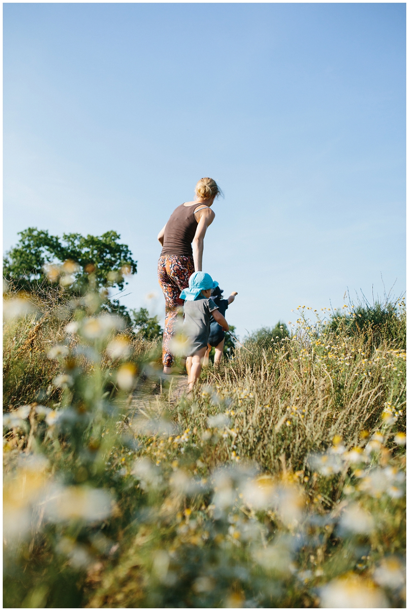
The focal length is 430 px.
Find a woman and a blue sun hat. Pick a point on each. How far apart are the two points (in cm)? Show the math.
Woman: at (183, 253), depth: about 343.1 cm
Blue sun hat: at (197, 286), depth: about 317.6 cm
Offset in the image plane: about 30.2 cm
Depth offset = 343.1 - 317.6 = 25.5 cm
Straight-line distance = sqrt(offset in the image plane^2 + depth offset^2) = sqrt(30.2^2 + 25.5^2) = 39.5 cm
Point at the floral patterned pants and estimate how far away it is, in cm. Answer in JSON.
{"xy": [172, 291], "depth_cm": 352.1}
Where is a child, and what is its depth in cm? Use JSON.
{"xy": [199, 321], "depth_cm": 305.2}
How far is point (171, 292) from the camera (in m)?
3.52
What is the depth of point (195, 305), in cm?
311.8
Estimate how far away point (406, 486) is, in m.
1.62
